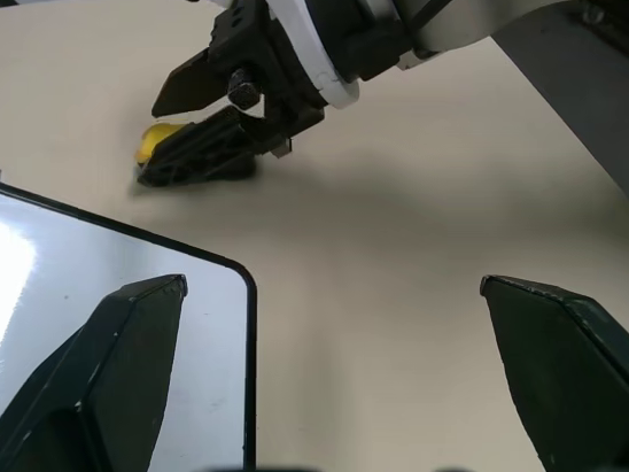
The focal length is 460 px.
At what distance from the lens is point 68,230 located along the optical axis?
0.525 ft

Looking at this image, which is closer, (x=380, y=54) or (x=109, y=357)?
(x=109, y=357)

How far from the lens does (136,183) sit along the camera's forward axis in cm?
29.5

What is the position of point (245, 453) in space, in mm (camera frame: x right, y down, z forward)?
(-23, 71, 144)

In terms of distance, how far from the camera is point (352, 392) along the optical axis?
0.634 feet

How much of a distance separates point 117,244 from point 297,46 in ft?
0.366

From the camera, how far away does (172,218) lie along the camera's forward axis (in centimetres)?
27.1

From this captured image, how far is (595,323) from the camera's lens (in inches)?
2.83

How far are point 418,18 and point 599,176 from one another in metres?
0.167

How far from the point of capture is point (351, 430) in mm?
182

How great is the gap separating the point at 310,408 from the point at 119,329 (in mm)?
139

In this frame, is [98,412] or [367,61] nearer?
[98,412]

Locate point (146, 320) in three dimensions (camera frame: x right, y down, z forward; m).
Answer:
(-0.030, 0.015, 0.078)

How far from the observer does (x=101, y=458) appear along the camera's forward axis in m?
0.060

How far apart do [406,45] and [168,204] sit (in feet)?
0.542

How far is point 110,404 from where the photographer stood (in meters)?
0.062

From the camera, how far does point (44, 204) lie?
161 millimetres

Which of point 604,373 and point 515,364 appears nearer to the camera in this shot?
point 604,373

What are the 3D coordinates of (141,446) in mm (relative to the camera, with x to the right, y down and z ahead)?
(-29, 35, 72)

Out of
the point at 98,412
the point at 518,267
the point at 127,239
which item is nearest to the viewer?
the point at 98,412

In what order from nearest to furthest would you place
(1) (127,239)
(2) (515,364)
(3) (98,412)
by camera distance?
(3) (98,412) < (2) (515,364) < (1) (127,239)
